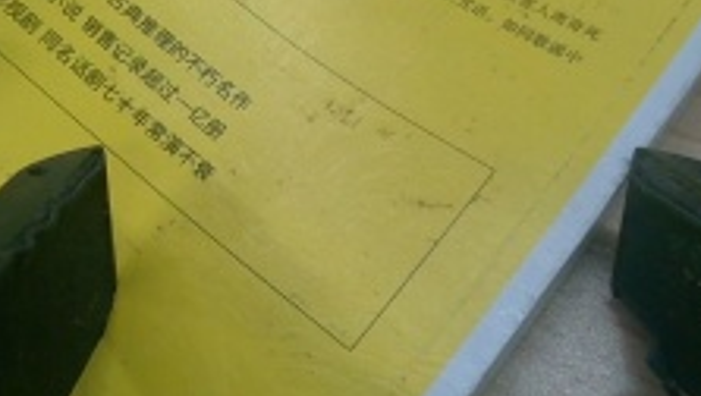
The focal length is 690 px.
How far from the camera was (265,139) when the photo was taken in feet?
0.310

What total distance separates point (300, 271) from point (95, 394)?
1.13 inches

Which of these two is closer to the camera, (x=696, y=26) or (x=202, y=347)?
(x=202, y=347)

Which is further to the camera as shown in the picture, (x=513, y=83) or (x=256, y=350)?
(x=513, y=83)

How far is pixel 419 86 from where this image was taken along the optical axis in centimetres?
9.6

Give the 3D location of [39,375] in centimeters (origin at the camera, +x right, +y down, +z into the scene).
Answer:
(-3.1, 1.8, 6.7)

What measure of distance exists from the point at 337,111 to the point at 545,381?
0.158 ft

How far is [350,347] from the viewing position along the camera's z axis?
85 mm

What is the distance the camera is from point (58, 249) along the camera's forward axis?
0.070m

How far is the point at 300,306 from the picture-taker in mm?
84

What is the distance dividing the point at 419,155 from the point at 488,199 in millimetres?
14

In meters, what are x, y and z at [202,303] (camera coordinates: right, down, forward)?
(-0.019, 0.013, 0.086)

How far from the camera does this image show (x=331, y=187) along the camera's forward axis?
90 millimetres

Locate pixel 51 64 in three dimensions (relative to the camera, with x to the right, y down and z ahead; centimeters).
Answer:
(-4.5, -2.0, 9.9)

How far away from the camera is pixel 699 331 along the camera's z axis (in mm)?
78

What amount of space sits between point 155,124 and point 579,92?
2.50 inches

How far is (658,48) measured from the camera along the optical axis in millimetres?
107

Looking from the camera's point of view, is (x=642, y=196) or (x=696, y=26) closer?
(x=642, y=196)

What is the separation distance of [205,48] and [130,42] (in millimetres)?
12

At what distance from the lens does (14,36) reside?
0.329 feet
